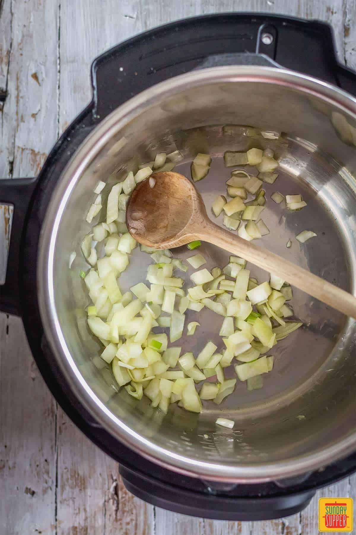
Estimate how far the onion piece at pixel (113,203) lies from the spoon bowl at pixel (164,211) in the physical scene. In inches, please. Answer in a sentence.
Taking depth into account, the spoon bowl at pixel (164,211) and the onion piece at pixel (113,203) are 1.4in apart.
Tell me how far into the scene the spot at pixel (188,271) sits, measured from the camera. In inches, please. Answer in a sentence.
The depth of the spot at pixel (188,271) is 14.7in.
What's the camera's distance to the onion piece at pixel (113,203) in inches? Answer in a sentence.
In this image, the depth of the onion piece at pixel (113,203) is roughly 13.7in.
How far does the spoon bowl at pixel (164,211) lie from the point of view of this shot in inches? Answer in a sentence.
The estimated depth of the spoon bowl at pixel (164,211) from the camera is 13.6in.
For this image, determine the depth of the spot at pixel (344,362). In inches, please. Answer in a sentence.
Looking through the camera, the spot at pixel (344,362) is about 14.4in away.
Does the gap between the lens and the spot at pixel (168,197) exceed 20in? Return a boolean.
False
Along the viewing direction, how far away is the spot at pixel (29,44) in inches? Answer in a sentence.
Judging by eye, the spot at pixel (29,44) is 15.0in from the camera.
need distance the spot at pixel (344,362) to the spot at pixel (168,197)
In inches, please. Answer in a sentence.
The spot at pixel (344,362) and the spot at pixel (168,197) sit about 6.8in from each other.
